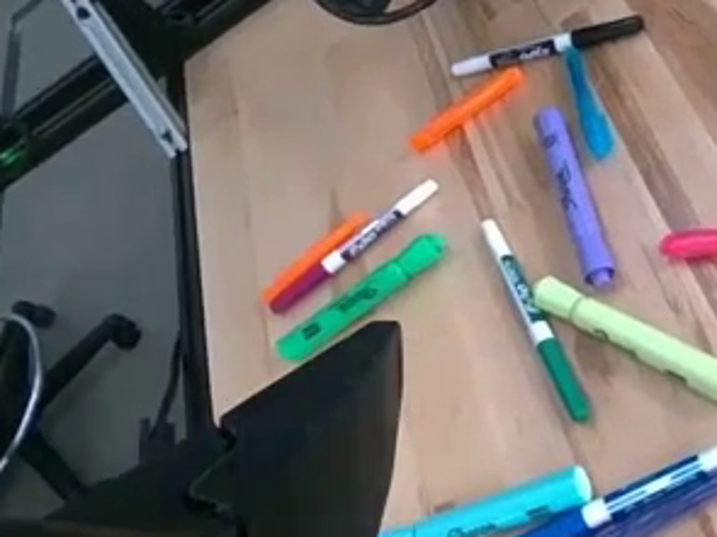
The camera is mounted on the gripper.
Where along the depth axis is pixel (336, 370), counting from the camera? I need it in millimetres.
91
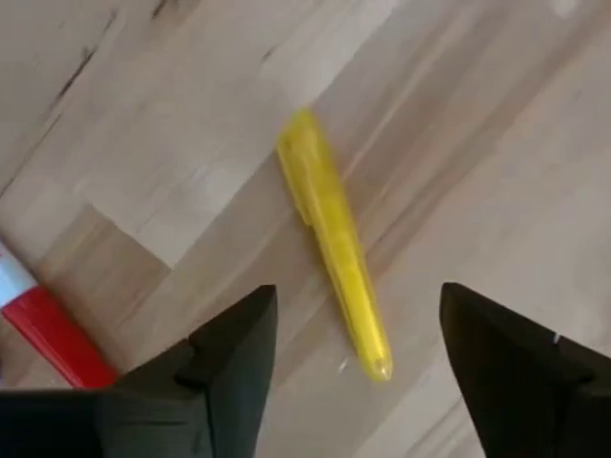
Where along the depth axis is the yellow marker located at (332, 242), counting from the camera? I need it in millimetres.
126
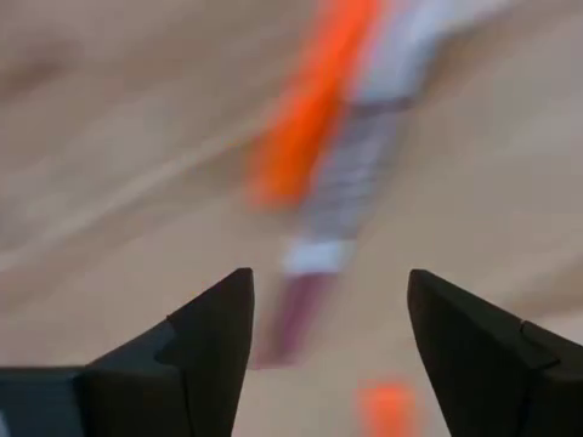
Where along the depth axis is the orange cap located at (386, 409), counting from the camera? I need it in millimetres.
182
